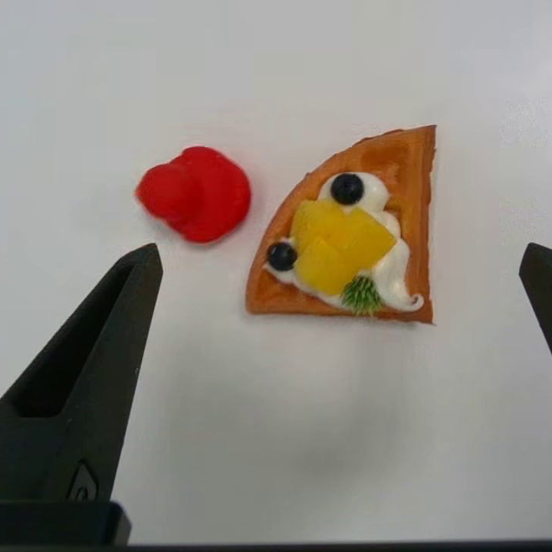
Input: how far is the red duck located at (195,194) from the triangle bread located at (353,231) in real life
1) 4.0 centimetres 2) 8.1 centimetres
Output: 2
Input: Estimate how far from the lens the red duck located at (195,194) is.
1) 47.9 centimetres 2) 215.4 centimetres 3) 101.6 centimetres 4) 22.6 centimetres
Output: 4
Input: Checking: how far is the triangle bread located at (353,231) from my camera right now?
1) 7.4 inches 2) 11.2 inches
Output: 1
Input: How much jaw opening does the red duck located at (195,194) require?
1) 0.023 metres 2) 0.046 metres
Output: 2
